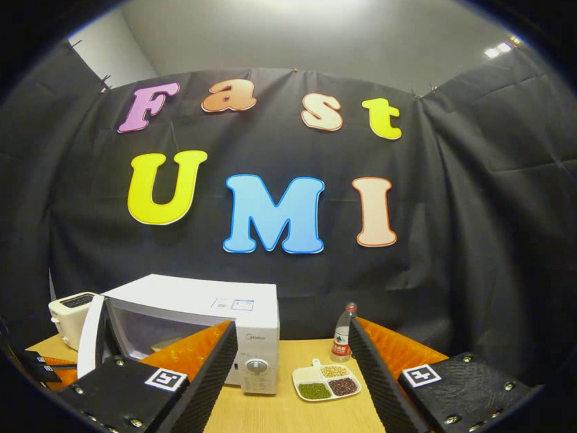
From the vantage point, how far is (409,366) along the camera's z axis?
68 mm

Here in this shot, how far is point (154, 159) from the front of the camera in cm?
72.2

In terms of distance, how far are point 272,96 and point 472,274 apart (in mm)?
1165

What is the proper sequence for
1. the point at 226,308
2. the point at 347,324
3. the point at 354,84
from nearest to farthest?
the point at 226,308
the point at 347,324
the point at 354,84

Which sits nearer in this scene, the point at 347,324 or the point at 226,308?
the point at 226,308

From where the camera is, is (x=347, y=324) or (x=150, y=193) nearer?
(x=347, y=324)

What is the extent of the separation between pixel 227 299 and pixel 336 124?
32.92 inches

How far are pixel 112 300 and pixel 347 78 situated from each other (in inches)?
54.13

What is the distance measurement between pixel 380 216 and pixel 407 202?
0.156 m

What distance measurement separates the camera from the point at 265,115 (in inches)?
31.89

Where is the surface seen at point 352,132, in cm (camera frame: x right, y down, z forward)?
(26.7, -40.6, 84.8)

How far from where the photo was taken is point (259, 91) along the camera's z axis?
827 mm

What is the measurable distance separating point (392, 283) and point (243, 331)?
643mm

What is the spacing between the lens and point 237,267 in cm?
71.7

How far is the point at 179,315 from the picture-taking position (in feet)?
1.144

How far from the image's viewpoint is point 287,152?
2.612 ft

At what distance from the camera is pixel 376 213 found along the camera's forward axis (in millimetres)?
793

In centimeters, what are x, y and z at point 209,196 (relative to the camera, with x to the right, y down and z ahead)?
(-27.9, -8.1, 73.6)

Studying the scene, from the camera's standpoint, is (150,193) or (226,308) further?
(150,193)

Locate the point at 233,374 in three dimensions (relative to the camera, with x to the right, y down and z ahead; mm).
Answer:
(-116, 371, 335)

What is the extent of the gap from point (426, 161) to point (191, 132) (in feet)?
3.330

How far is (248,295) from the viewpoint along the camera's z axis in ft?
1.672

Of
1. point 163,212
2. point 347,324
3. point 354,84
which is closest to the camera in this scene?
point 347,324
